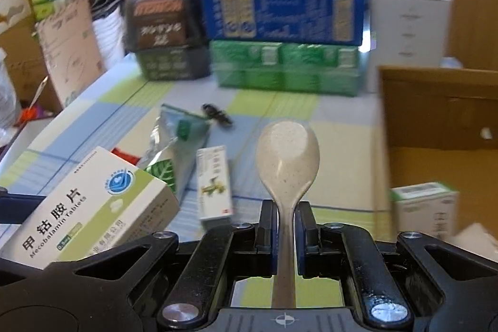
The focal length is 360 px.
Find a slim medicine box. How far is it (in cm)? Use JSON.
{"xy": [214, 188], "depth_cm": 42.3}
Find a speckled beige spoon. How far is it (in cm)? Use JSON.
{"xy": [288, 162], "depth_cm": 15.8}
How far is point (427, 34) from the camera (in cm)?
53.5
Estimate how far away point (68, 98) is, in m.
1.232
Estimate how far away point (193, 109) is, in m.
0.616
